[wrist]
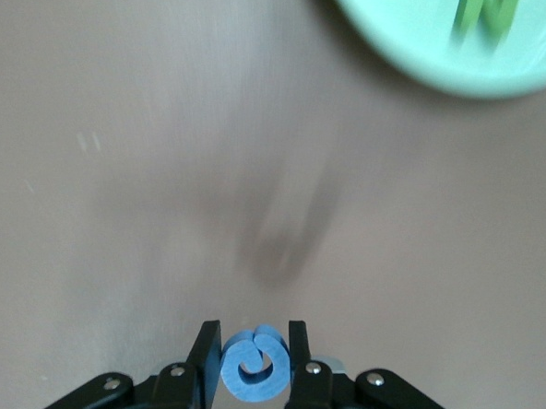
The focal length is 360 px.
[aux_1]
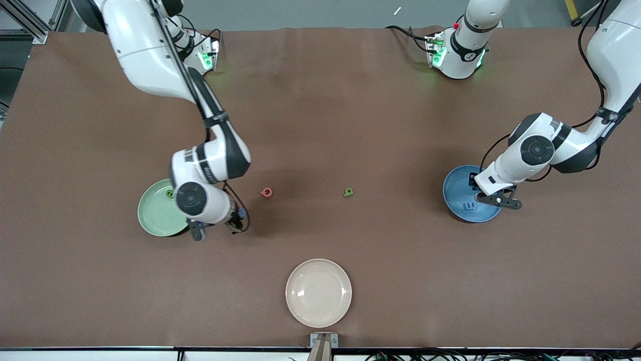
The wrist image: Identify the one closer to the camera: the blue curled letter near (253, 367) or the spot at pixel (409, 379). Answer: the blue curled letter near (253, 367)
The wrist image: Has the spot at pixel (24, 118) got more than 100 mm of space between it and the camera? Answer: yes
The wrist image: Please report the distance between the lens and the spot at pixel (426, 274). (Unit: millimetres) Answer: 225 mm
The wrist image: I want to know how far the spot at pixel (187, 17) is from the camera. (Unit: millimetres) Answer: 183 mm
